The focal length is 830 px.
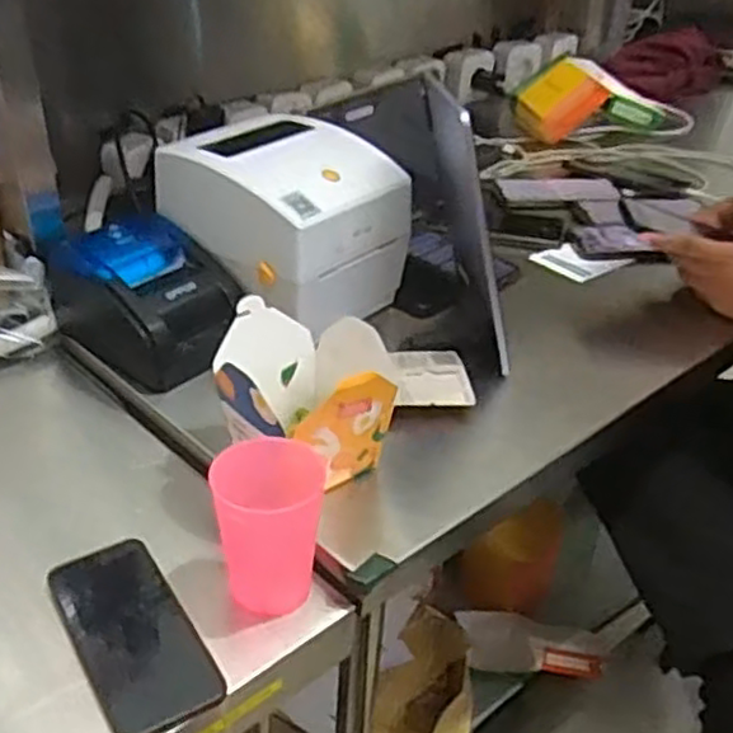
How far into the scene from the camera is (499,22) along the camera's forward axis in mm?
1776

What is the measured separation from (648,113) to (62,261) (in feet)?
3.178

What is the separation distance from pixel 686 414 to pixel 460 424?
0.245 m

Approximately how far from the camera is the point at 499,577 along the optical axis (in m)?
1.209

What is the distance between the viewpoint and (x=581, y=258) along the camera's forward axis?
107.4cm

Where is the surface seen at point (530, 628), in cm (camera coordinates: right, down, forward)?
(24.9, 40.3, 127.9)

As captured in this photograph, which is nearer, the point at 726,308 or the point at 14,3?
the point at 14,3

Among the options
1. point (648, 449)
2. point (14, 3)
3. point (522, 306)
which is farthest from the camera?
point (522, 306)

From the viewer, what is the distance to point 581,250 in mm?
1081

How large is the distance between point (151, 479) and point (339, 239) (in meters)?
0.292

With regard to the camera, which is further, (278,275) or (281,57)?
(281,57)

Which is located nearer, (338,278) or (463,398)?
(463,398)

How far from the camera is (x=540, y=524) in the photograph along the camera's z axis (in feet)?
4.002

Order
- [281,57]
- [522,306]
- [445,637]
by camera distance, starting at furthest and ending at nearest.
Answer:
[281,57] > [445,637] > [522,306]

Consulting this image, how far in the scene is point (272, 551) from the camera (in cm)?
55.2

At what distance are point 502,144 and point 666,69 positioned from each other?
0.458m

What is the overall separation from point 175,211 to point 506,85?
3.072 ft

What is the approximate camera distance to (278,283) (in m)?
0.789

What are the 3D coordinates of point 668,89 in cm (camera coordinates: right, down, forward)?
(54.6, -50.2, 165.2)

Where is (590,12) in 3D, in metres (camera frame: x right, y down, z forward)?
(0.404, -0.649, 1.659)

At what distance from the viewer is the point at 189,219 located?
0.845m

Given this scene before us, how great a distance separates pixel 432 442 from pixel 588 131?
85.2 cm

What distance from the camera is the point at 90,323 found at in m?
0.868
